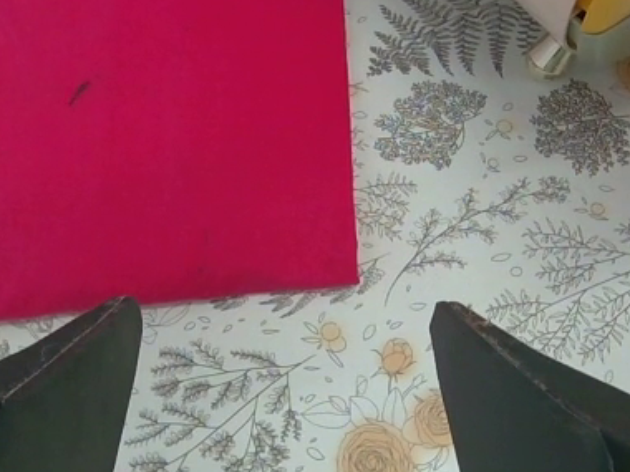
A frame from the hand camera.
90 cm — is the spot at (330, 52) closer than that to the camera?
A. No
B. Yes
B

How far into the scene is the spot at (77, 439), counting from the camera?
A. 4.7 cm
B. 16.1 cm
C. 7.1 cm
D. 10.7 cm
D

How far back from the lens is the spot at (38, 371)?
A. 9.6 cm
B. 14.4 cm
A

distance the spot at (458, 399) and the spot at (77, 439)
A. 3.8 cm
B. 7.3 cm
B

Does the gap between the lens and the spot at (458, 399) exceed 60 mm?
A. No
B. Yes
B

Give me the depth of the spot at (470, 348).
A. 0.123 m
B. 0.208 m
A

